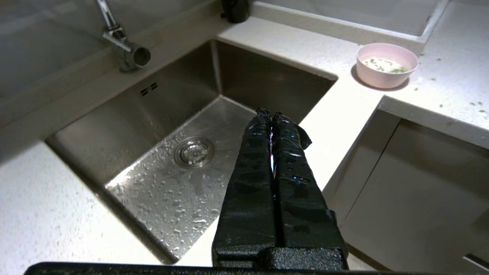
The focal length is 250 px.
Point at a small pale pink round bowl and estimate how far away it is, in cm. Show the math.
Position in the image: (381, 79)
Edges: (356, 63), (415, 68)
Apparent size = sqrt((415 - 356)^2 + (68 - 63)^2) = 59 px
Physical size: about 12.0 cm
Distance = focal length * physical size / apparent size = 250 * 12.0 / 59 = 50.8 cm
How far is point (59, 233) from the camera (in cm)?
34.9
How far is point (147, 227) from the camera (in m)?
0.578
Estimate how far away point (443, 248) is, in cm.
72.9
